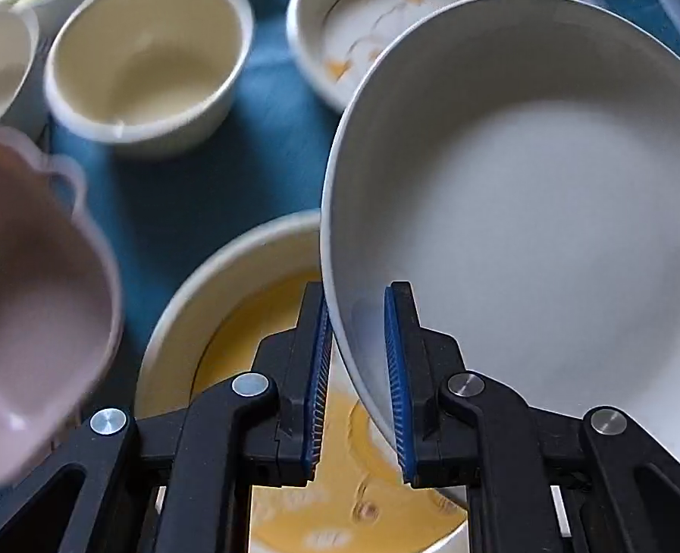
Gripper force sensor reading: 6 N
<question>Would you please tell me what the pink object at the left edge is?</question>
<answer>It appears to be a pink dish or bowl with a small loop-shaped handle.</answer>
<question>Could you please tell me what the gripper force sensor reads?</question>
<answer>The gripper force sensor reads 6 N.</answer>
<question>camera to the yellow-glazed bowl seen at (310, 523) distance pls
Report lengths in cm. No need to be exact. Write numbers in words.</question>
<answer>twenty-two centimetres</answer>
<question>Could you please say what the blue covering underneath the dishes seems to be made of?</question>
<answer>It seems to be made of fabric.</answer>
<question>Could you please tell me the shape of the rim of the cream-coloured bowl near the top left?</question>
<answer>Its rim is round.</answer>
